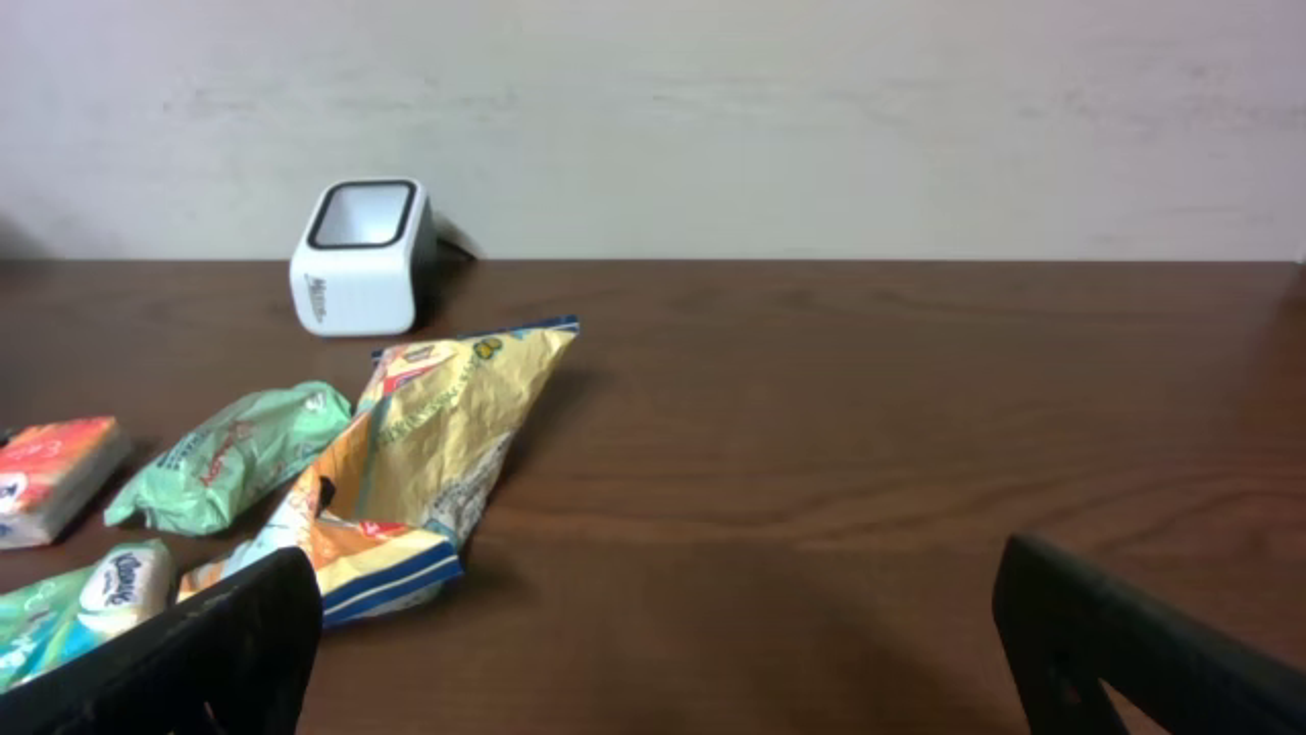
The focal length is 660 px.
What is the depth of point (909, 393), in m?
0.42
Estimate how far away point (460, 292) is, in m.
0.57
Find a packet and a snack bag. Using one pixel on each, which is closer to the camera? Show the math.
Packet: pixel (411, 503), depth ≈ 30.2 cm
Snack bag: pixel (252, 448), depth ≈ 34.2 cm
Comparison: 30.2 < 34.2
Answer: packet
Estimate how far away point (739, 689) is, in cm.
25.4
